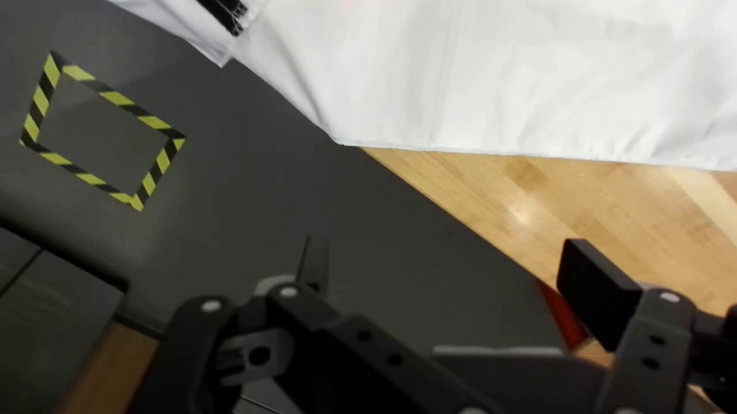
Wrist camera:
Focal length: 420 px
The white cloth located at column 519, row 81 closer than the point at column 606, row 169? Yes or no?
Yes.

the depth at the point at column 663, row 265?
51.2 cm.

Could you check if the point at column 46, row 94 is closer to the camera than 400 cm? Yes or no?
Yes.

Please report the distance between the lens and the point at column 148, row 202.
185.9 cm.

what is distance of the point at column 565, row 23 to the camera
33.9 cm.

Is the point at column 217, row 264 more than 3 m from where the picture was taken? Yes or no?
No.

